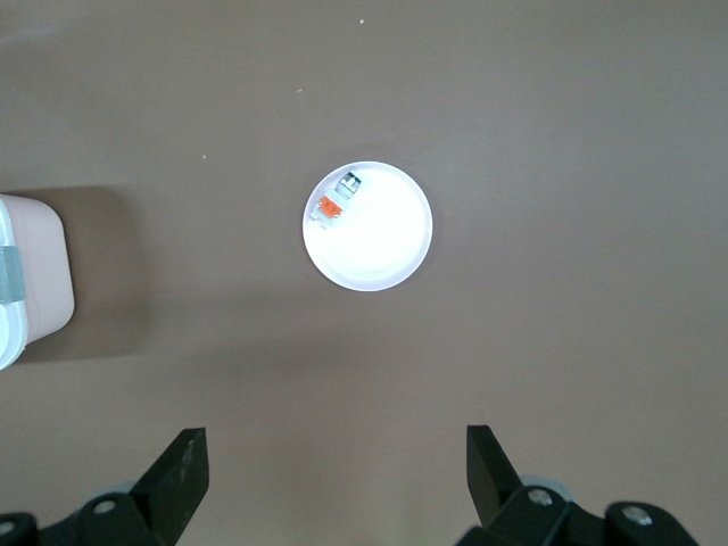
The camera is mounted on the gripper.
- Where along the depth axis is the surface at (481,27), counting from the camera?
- 0.614 m
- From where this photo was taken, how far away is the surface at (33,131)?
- 0.633 m
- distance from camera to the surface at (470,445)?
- 0.167 m
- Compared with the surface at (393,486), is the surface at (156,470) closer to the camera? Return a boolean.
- True
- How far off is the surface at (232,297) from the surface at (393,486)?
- 0.386 m
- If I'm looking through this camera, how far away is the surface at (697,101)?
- 0.622 m
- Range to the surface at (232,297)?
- 0.658 m
